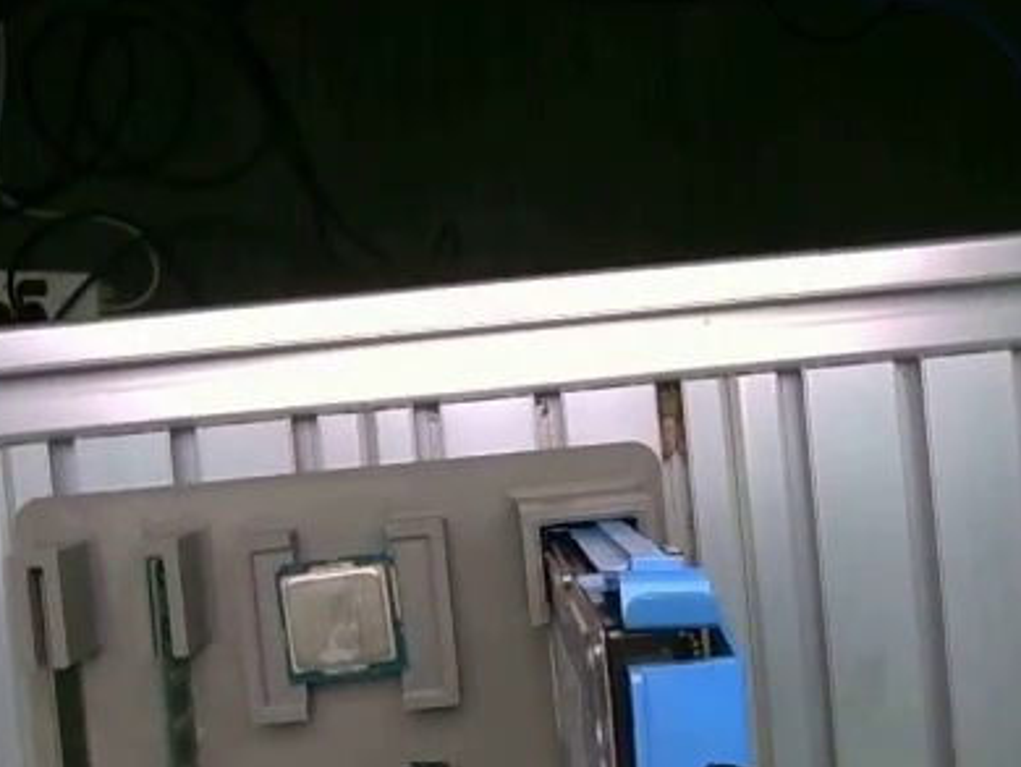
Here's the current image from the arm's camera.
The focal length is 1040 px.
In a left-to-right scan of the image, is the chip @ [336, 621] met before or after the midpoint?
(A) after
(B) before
(B) before
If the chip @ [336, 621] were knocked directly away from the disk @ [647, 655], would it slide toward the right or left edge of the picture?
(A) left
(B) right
(A) left
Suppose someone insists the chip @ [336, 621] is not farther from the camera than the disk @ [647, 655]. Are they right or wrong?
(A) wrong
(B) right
(A) wrong
